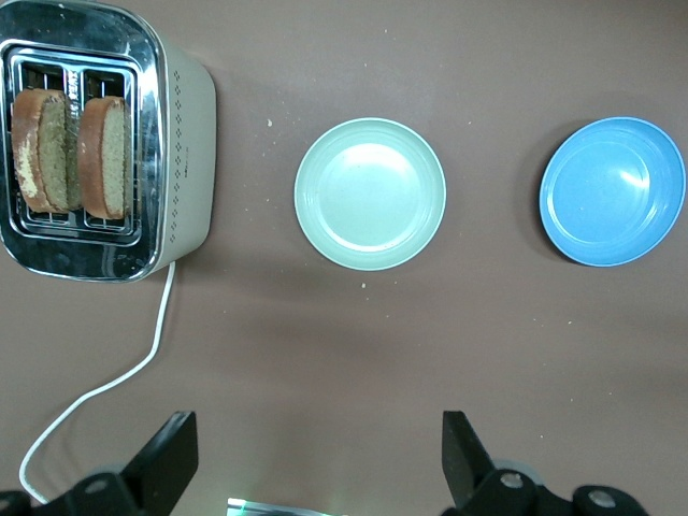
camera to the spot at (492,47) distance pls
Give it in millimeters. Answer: approx. 534 millimeters
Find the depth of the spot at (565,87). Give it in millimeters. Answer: approx. 546 millimeters
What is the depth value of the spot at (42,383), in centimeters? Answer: approx. 61.5 centimeters
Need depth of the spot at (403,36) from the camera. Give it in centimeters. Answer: approx. 52.8 centimeters
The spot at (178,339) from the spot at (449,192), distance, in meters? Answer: approx. 0.440 meters
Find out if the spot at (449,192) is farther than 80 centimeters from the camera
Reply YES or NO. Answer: NO
